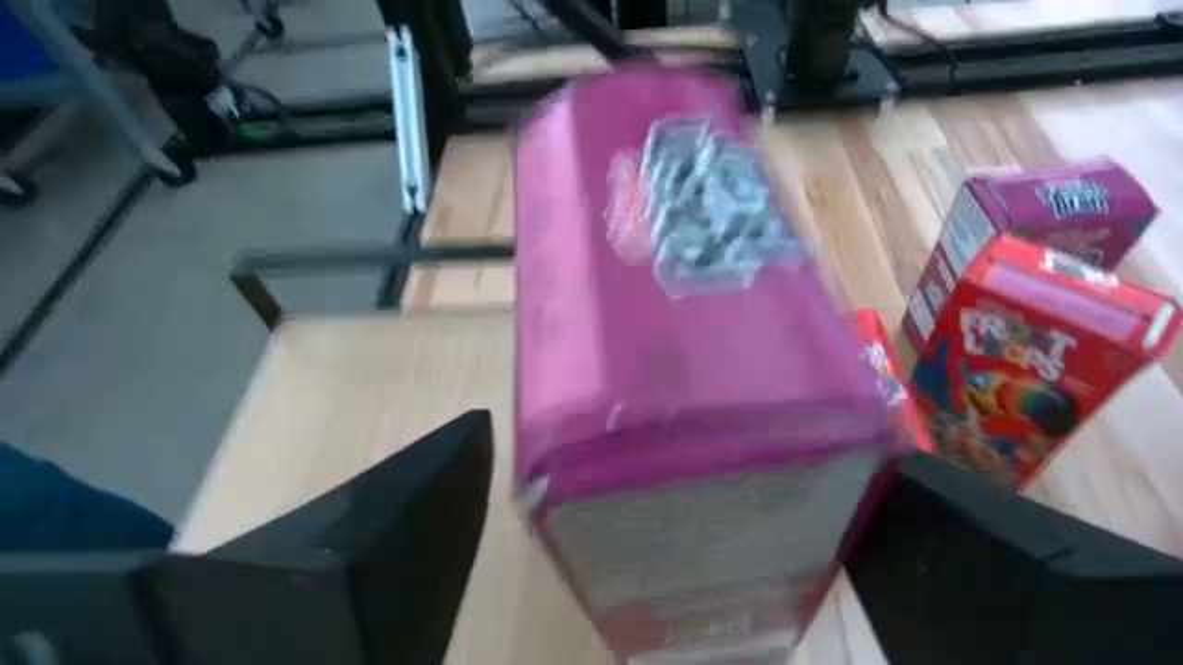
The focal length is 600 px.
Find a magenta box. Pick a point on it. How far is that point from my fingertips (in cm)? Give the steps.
Where the fingertips would meet: at (656, 437), depth ≈ 10.9 cm
Magenta box: at (708, 444), depth ≈ 5.8 cm
Forward = object depth − fingertip depth = 5.8 − 10.9 = -5.1 cm
Right of the fingertips ≈ 0.0 cm
Down from the fingertips ≈ -0.8 cm
Total distance = √(forward² + right² + down²) = √((-5.1)² + 0.0² + (-0.8)²) = 5.2 cm
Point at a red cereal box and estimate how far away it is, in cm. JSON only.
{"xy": [1048, 331], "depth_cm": 24.8}
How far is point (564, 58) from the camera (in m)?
0.656
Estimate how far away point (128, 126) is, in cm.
204.1
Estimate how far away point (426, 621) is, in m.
0.076
